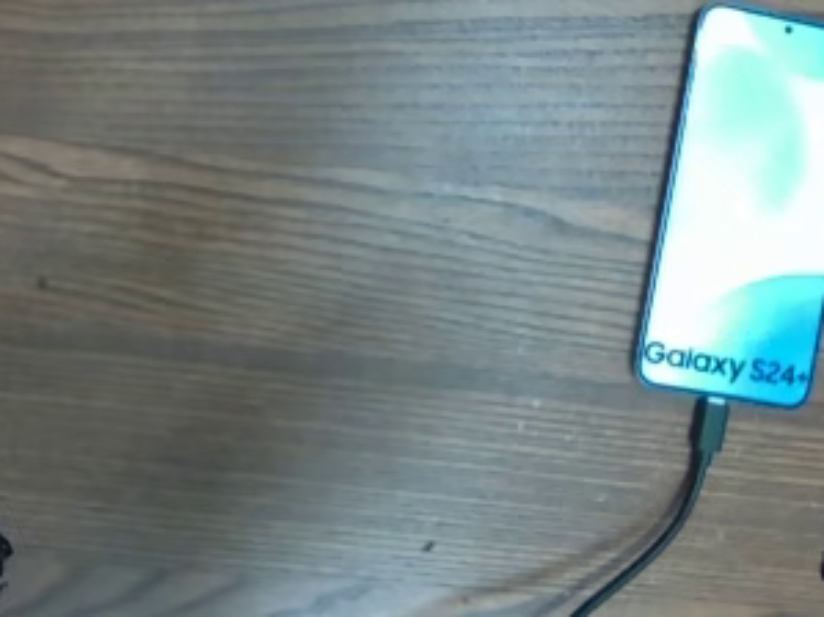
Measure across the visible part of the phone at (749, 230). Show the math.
True size ≈ 15.6 cm
Edge pixels: (720, 394), (787, 17)
Size in the image = √((787 − 720)² + (394 − 17)²) = 383 px
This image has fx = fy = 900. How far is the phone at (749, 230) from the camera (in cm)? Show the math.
Distance = focal length × true size ÷ size in the image = 900 × 15.6 ÷ 383 = 36.7 cm
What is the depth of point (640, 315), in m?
0.369
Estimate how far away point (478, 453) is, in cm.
36.3
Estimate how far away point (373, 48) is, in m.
0.355
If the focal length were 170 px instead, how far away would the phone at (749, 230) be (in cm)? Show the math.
Distance = focal length × true size ÷ size in the image = 170 × 15.6 ÷ 383 = 6.9 cm
